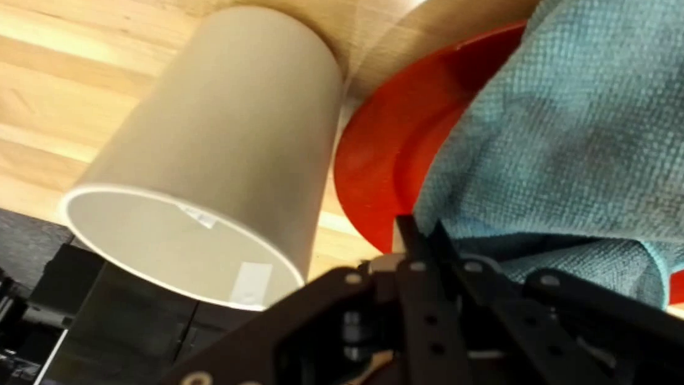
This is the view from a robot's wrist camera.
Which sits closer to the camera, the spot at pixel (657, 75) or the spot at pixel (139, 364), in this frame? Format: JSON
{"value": "spot at pixel (657, 75)"}
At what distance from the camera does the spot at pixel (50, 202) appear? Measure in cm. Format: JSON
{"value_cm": 50.2}
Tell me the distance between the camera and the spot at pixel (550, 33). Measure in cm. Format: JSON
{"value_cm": 14.3}
